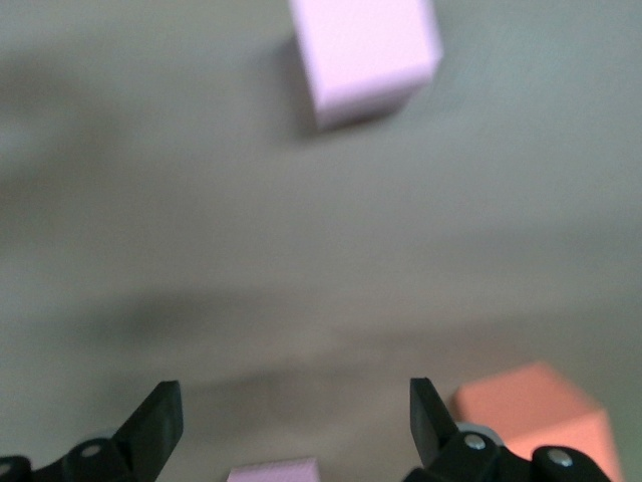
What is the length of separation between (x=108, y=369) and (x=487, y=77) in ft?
1.04

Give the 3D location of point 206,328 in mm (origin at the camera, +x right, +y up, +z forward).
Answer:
(-80, -58, 263)

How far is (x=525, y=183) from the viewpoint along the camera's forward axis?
0.25 m

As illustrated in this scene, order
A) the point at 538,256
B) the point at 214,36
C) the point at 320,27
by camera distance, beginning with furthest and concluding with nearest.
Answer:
the point at 538,256, the point at 214,36, the point at 320,27

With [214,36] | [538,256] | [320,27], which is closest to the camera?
[320,27]

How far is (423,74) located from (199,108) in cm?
13.9

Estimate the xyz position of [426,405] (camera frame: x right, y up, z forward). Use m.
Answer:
(0.034, -0.053, 0.126)

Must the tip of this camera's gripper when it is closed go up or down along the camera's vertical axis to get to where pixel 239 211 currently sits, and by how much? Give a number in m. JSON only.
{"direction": "up", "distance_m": 0.080}

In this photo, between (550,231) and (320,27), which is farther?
(550,231)

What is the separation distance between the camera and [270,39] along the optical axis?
0.24 metres

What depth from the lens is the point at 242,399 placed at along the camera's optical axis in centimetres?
27.0

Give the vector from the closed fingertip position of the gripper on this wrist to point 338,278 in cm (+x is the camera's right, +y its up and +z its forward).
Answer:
(2.1, 3.6, 9.5)

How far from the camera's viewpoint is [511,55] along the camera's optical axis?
24.0 centimetres

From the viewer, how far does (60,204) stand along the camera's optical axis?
250mm

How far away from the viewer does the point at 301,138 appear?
0.25 metres

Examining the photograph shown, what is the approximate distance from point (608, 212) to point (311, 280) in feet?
0.66

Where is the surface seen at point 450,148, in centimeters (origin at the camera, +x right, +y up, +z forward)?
(8.2, 6.0, 24.8)

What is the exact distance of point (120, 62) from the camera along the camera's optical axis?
239 mm

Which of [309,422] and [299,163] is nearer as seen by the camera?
[299,163]

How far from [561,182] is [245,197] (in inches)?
8.11

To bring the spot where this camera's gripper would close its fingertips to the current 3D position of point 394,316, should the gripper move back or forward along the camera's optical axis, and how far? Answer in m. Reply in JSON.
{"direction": "forward", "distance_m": 0.099}

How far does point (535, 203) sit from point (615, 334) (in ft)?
0.36

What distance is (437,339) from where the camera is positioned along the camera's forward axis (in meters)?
0.27

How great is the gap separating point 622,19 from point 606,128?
0.06 meters

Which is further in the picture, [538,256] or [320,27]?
[538,256]

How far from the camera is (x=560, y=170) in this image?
0.25 meters

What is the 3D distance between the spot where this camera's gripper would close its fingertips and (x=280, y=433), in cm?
13.5
